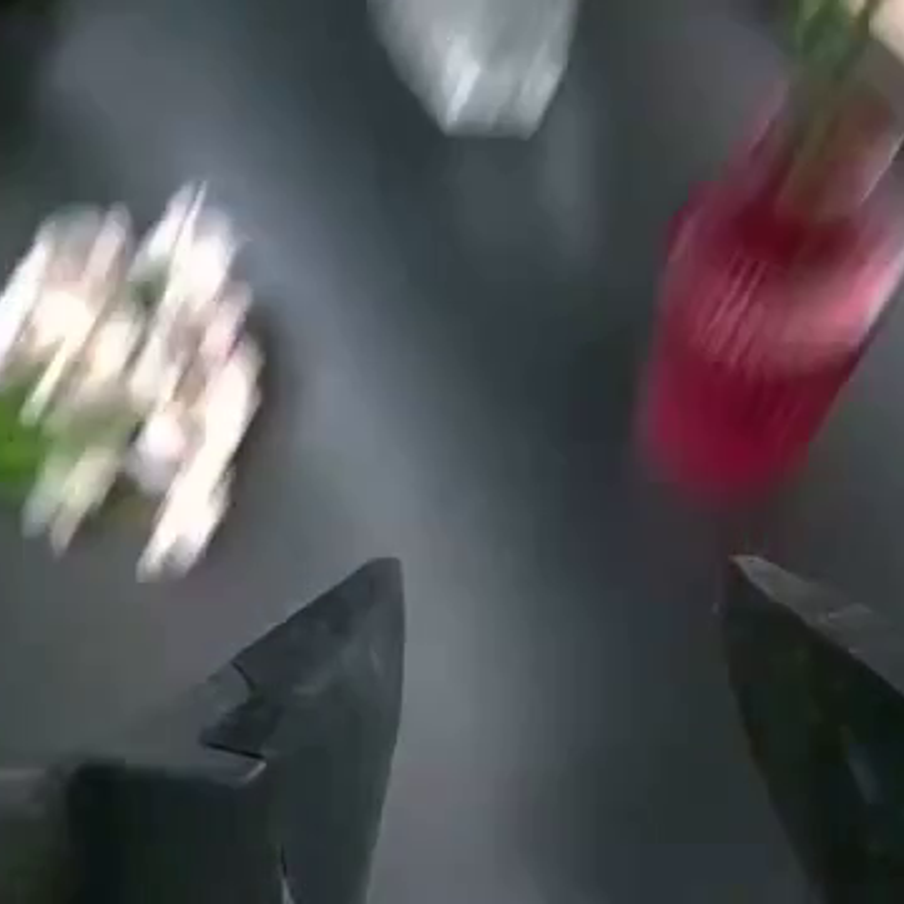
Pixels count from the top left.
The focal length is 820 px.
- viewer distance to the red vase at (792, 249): 18.7 cm
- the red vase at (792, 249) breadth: 5.5 cm
